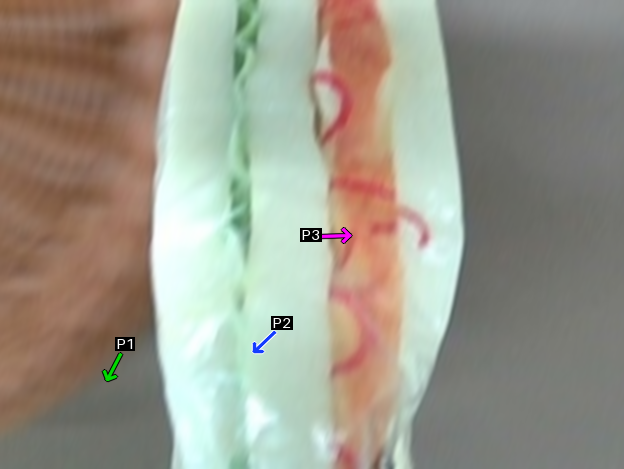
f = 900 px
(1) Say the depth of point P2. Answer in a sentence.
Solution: The image puts point P2 at a depth of 4.7 in.
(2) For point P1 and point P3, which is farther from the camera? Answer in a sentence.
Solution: Of point P1 and point P3, the camera is farther from point P1.
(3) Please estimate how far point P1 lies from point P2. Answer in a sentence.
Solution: As the crow flies, point P1 to point P2 is 10.4 in.
